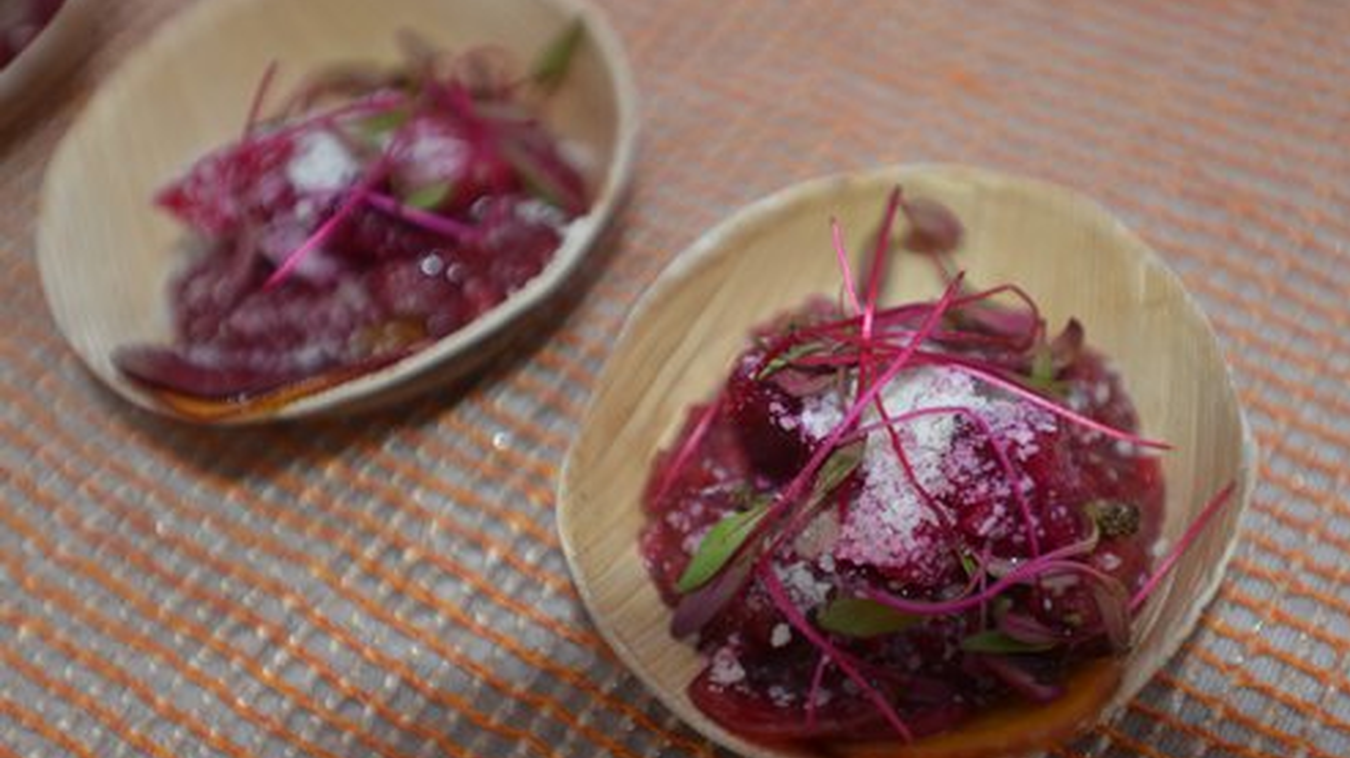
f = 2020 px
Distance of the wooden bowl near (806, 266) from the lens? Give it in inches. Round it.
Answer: 14 in
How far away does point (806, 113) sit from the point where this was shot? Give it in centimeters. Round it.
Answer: 42 cm
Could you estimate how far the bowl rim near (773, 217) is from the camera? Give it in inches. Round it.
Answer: 14 in
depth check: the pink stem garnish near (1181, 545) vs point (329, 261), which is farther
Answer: point (329, 261)
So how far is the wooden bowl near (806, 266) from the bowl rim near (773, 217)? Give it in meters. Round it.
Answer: 0.01 m
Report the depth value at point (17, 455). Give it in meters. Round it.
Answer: 0.38 m
